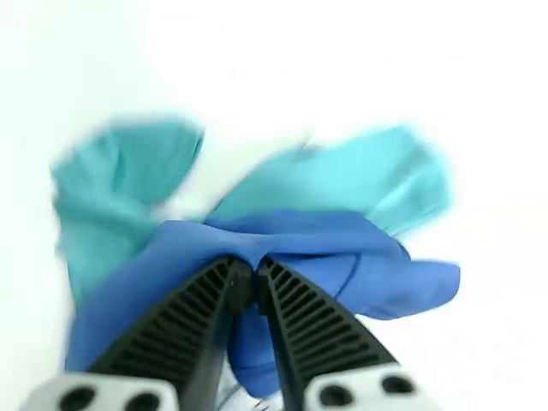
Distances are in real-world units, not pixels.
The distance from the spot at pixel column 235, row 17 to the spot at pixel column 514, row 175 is 0.208 meters.
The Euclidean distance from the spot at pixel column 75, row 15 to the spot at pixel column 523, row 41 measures 0.306 meters.
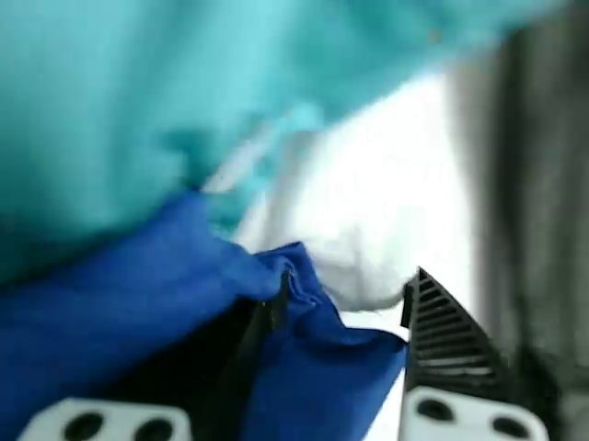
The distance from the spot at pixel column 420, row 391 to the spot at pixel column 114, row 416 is 0.056 meters.
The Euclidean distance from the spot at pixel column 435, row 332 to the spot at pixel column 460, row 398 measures 0.023 meters.
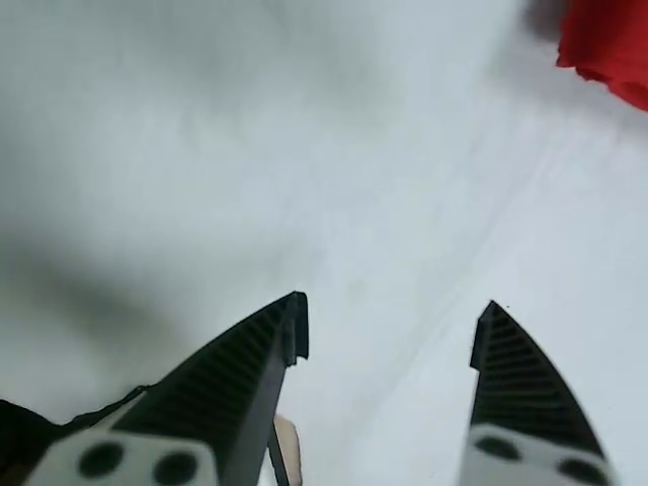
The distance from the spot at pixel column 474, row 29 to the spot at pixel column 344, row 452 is 0.211 meters.
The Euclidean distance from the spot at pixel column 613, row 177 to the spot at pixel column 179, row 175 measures 0.169 meters.
